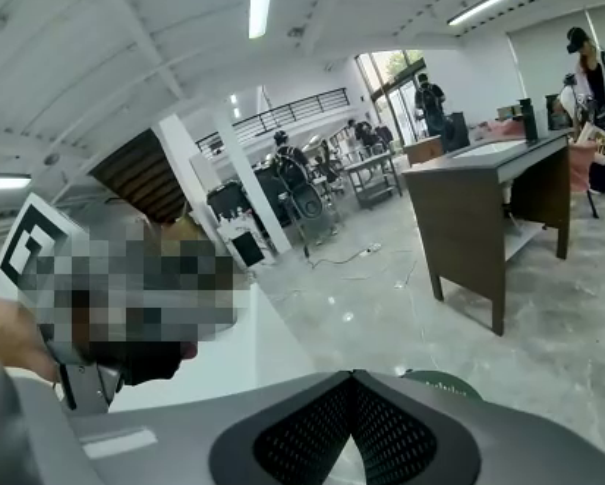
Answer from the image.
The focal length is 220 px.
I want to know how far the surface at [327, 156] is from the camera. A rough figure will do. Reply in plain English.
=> Looks like 14 feet.
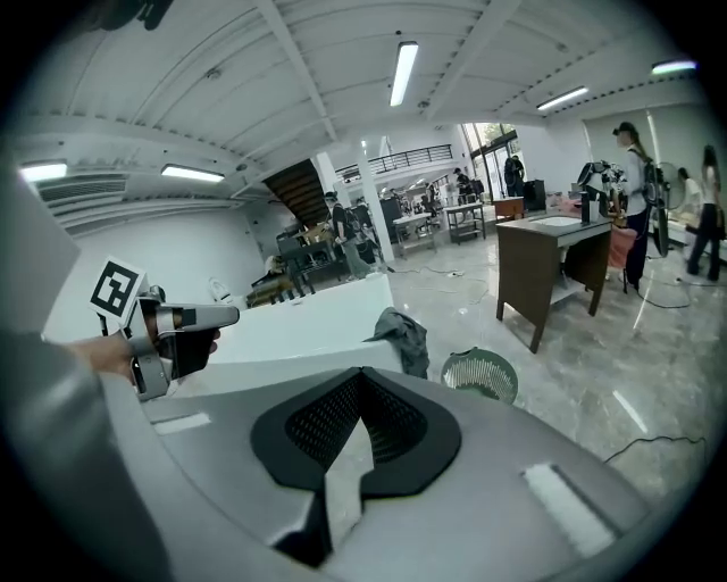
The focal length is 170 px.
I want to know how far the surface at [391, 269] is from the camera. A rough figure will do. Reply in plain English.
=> Looks like 10 feet.
